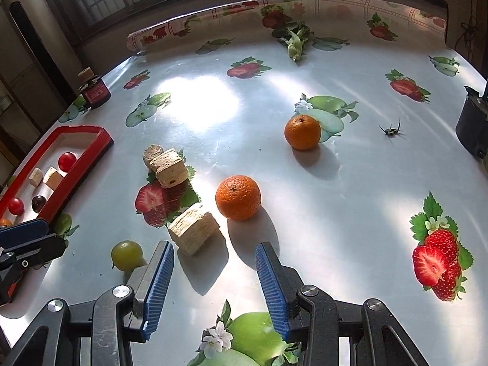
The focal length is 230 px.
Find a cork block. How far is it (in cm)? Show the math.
Position in the image: (195, 224)
Edge pixels: (181, 214), (204, 241)
Apparent span = √((204 - 181)² + (241 - 214)²) = 35 px
Actual span ≈ 2.8 cm
Depth = focal length · actual span / apparent span = 230 · 2.8 / 35 = 18.4 cm
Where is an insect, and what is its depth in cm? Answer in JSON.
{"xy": [389, 131], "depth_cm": 19.2}
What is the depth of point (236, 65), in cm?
37.0
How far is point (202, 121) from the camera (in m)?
0.289
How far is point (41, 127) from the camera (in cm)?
166.9
